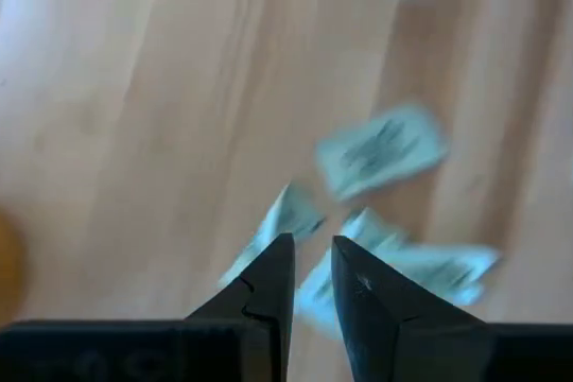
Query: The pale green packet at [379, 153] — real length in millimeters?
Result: 68 millimetres
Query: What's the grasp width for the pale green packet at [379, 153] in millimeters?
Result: 34 millimetres
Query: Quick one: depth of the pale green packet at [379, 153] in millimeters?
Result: 185 millimetres
